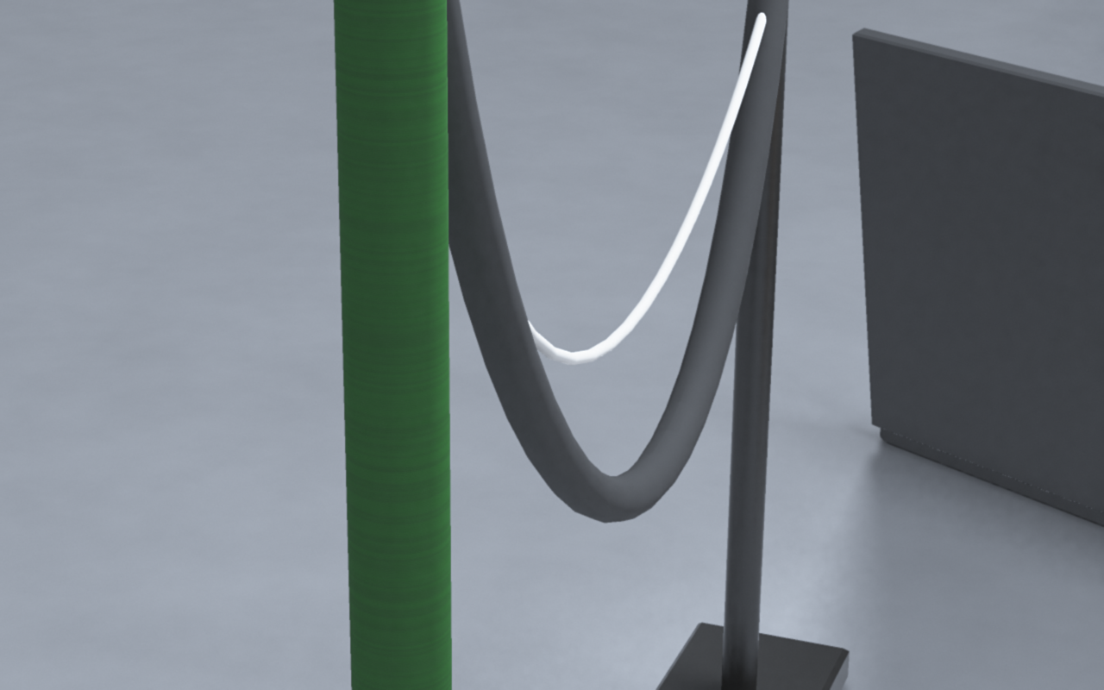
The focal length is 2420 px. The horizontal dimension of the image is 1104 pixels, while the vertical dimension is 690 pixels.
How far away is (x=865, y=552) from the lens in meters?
1.032

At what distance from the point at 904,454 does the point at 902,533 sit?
8.3 cm

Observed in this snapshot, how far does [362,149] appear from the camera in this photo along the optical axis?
0.504 metres

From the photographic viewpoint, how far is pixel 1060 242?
100.4 cm

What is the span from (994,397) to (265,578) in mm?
329

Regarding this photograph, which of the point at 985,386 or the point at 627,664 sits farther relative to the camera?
the point at 985,386

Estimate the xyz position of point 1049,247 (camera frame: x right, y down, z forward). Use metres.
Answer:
(0.207, -0.041, 1.010)

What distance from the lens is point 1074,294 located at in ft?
3.316

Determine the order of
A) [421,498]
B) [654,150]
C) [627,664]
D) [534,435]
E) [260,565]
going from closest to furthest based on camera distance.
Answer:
1. [421,498]
2. [534,435]
3. [627,664]
4. [260,565]
5. [654,150]

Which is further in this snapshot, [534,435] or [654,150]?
[654,150]

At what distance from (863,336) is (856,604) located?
0.961ft

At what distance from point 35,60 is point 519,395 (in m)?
1.198

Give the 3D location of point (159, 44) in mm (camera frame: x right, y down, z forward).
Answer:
(-287, -220, 1772)

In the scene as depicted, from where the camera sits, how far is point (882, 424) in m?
1.129

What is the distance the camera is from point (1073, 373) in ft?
3.378

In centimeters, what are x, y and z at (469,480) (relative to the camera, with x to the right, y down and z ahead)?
(-3.7, 6.1, 109.4)

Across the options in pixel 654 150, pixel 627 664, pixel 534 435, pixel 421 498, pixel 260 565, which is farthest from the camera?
pixel 654 150

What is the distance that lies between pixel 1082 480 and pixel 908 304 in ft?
0.359

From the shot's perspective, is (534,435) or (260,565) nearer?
(534,435)

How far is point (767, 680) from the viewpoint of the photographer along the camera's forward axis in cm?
90.2

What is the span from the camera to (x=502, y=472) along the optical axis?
1102 mm

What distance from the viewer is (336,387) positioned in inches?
46.85

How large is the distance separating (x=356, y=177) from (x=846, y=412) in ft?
2.260
